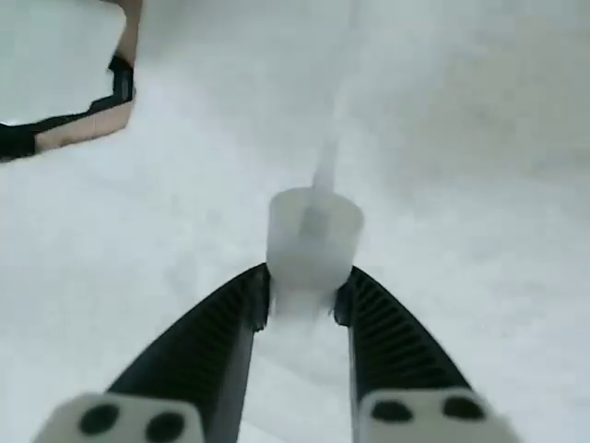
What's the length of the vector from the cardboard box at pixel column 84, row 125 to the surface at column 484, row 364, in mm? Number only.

211

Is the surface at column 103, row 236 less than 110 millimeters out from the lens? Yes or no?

no

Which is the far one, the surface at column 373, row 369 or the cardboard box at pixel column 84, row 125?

cardboard box at pixel column 84, row 125

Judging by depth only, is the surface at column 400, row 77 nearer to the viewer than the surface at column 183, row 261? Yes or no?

yes

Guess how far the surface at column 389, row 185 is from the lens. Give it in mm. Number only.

171

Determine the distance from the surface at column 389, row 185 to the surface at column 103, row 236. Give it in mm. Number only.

145

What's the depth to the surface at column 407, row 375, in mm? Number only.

86

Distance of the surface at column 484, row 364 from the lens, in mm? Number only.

186

